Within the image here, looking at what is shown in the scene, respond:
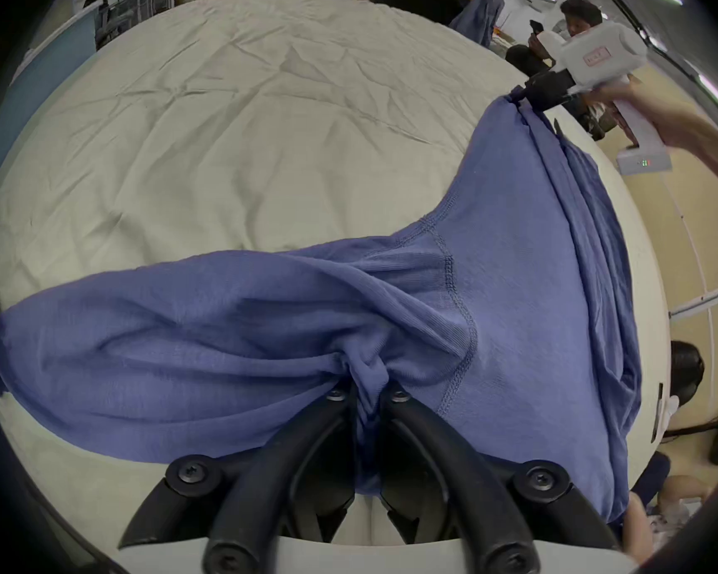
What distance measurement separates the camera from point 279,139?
4.42 inches

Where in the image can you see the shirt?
(513, 257)

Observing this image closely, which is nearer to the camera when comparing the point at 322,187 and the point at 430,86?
the point at 322,187

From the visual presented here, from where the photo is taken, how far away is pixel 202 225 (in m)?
0.09

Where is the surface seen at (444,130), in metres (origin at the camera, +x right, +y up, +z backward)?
(0.065, 0.121, -0.150)

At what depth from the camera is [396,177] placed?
0.12 metres

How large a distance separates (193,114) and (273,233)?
0.12 meters

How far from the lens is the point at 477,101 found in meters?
0.19

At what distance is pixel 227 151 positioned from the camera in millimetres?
103

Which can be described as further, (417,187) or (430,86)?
(430,86)

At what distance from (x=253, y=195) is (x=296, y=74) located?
127 millimetres

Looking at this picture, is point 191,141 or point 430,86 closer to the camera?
point 191,141

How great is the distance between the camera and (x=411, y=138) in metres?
0.14

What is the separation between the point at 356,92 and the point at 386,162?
0.256ft

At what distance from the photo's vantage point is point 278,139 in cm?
11.2

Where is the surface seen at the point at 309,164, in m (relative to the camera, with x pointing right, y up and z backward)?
(-0.027, 0.064, -0.112)

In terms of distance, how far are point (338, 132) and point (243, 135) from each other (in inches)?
2.25

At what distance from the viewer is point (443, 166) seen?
0.14m
